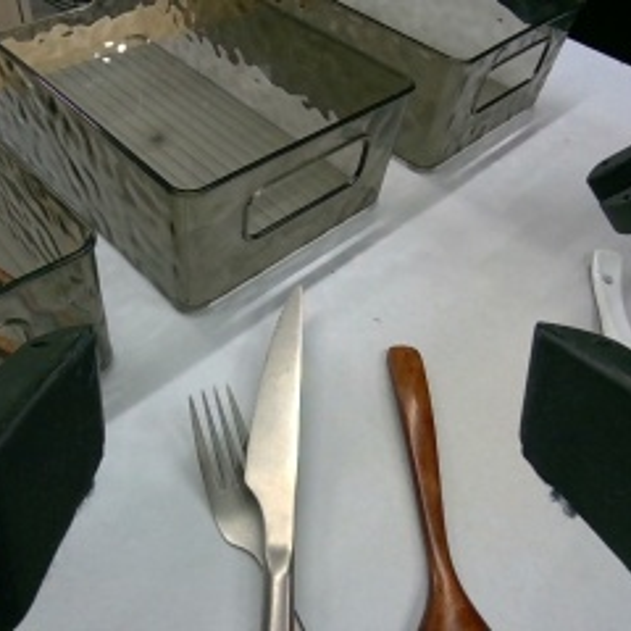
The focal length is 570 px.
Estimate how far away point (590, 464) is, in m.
0.081
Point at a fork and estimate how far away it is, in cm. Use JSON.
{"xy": [235, 506], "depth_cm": 22.2}
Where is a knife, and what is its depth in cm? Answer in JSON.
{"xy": [274, 437], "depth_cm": 22.9}
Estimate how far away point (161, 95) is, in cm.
40.0
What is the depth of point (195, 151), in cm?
36.4
